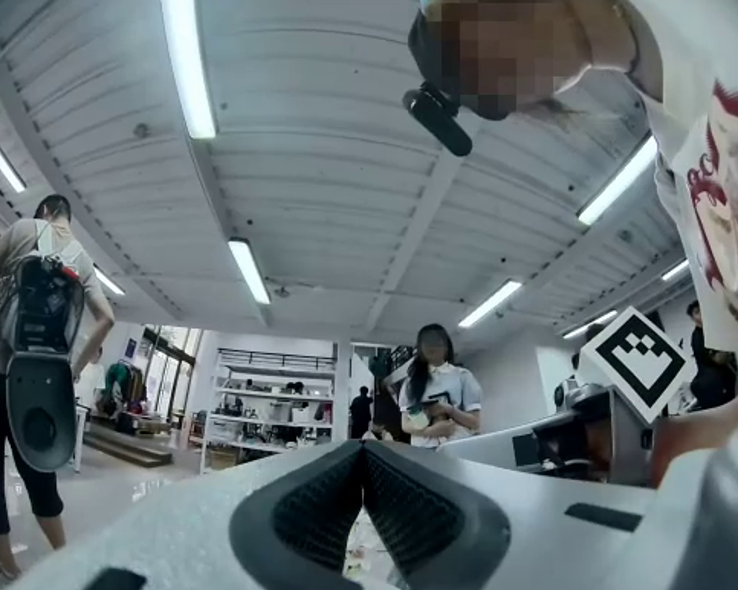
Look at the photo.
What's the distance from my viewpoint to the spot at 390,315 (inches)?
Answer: Around 159.6 inches.
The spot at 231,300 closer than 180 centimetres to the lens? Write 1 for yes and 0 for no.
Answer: 0
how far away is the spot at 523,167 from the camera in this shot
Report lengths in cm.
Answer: Around 175.7 centimetres.
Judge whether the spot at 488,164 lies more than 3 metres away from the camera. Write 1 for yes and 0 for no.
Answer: 0
